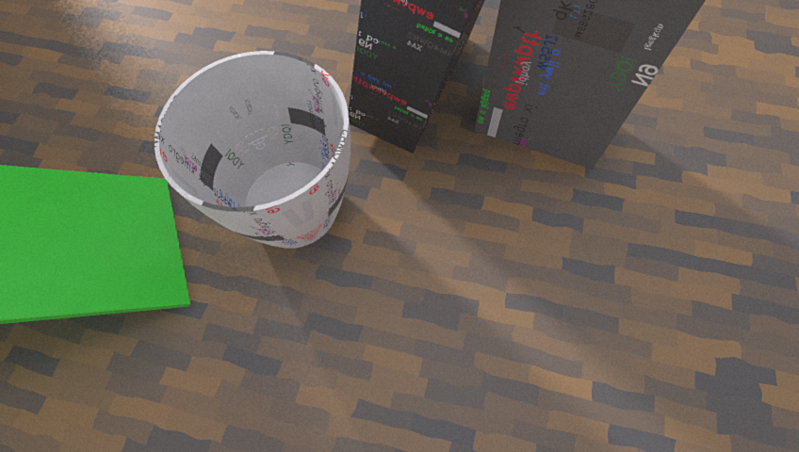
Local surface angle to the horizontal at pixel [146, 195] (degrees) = 41°
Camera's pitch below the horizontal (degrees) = 66°
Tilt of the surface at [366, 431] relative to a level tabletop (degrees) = 0°
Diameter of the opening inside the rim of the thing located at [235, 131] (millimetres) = 84 millimetres
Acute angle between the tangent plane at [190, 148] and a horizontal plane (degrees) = 82°
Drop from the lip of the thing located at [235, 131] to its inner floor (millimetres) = 77 millimetres
